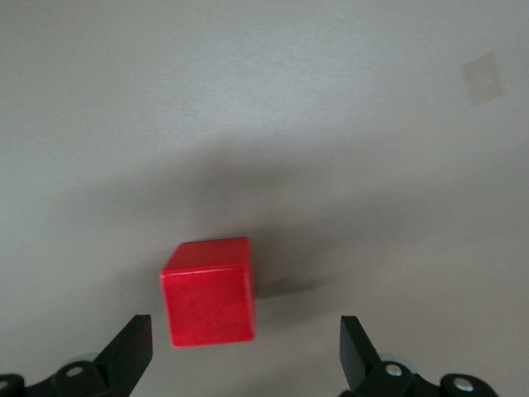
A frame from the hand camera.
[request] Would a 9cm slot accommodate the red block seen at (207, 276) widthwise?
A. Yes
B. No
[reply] A. Yes
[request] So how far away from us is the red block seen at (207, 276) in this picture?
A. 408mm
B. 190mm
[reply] B. 190mm
